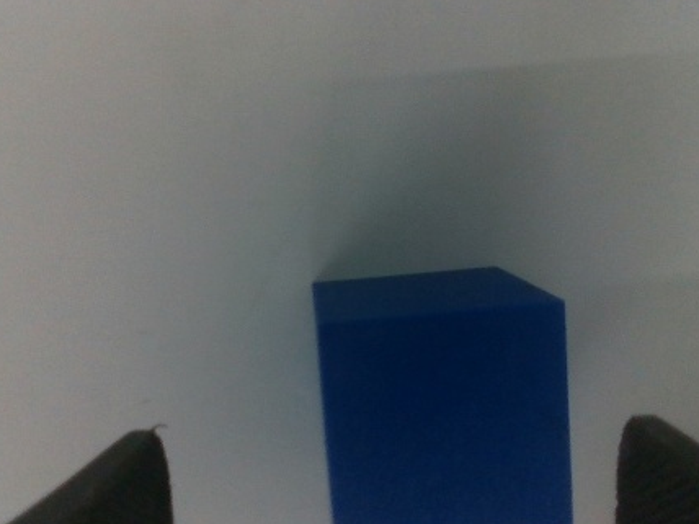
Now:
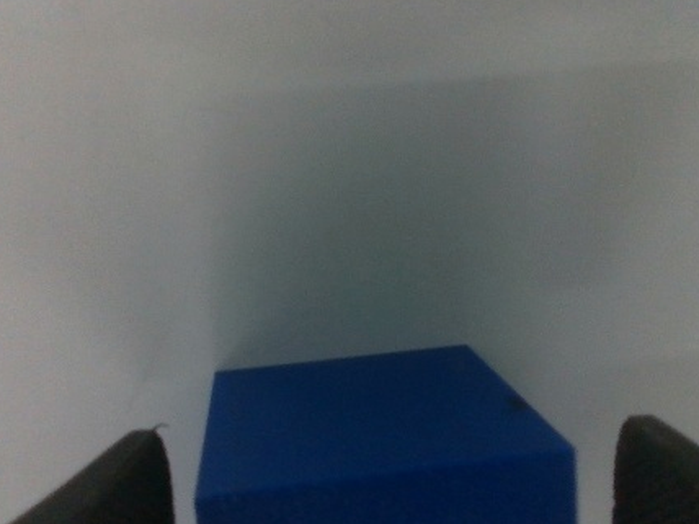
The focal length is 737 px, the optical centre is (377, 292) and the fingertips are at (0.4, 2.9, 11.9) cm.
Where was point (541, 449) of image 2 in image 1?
[542, 301]
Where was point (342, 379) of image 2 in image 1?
[406, 285]
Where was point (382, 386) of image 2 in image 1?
[436, 288]
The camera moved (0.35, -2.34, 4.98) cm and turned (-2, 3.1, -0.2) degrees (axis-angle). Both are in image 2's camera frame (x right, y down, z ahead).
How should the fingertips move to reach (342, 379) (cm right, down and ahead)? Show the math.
In image 1: (406, 285)
Lens distortion: small
Corrected for the turn = (406, 285) rotated by (2, -3.1, 0.2) degrees = (366, 259)
Parallax in y = 259 - 379 = -120 px
Pixels from centre = 259 - 292 = -33 px
Depth = (focal length × move down - pixels from centre × move ahead) / parallax = (737 × (-2.34) - (-33) × 4.98) / (-120) = (-1724.58 - (-164.34)) / (-120) = -1560.24 / (-120) = 13.0 cm
Right of the camera = (x - centre x) × depth / focal length = (342 - 377) × 13.0 / 737 = -0.6 cm
Down from the camera = (y - centre y) × depth / focal length = (379 - 292) × 13.0 / 737 = 1.5 cm
From the fingertips = (right, down, depth) - fingertips = (-0.6, 1.5, 13.0) - (0.4, 2.9, 11.9) = (-1.0, -1.4, 1.1) cm
If I closed now, would that point be between the fingertips? no
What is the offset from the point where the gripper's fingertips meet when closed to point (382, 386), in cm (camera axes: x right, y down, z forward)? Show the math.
In image 1: (436, 288)
Lens distortion: small
Corrected for the turn = (436, 288) rotated by (2, -3.1, 0.2) degrees = (396, 262)
Parallax in y = 262 - 386 = -124 px
Pixels from centre = 262 - 292 = -30 px
Depth = (focal length × move down - pixels from centre × move ahead) / parallax = (737 × (-2.34) - (-30) × 4.98) / (-124) = (-1724.58 - (-149.4)) / (-124) = -1575.18 / (-124) = 12.7 cm
Right of the camera = (x - centre x) × depth / focal length = (382 - 377) × 12.7 / 737 = 0.1 cm
Down from the camera = (y - centre y) × depth / focal length = (386 - 292) × 12.7 / 737 = 1.6 cm
From the fingertips = (right, down, depth) - fingertips = (0.1, 1.6, 12.7) - (0.4, 2.9, 11.9) = (-0.3, -1.3, 0.8) cm
If I closed now, would that point be between the fingertips? maybe
